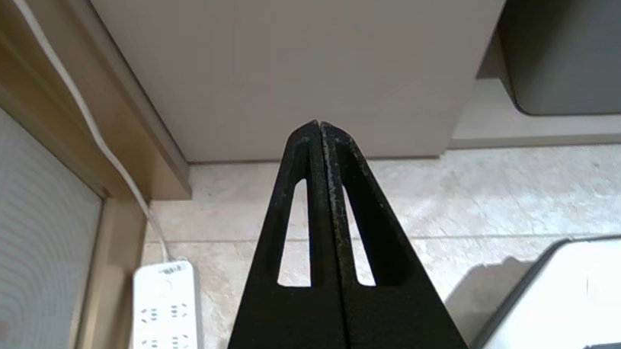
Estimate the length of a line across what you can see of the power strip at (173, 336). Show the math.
Real size ≈ 9.5 cm
Opposite edges: (132, 336), (200, 336)
Size in pixels = 200 − 132 = 68 px
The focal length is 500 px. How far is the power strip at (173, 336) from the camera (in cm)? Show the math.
Depth = focal length × real size / size in pixels = 500 × 9.5 / 68 = 69.9 cm
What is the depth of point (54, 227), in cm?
62.8
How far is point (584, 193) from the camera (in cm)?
72.8
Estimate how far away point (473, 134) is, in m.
0.76
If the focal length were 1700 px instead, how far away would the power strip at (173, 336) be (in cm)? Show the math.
Depth = focal length × real size / size in pixels = 1700 × 9.5 / 68 = 237.5 cm
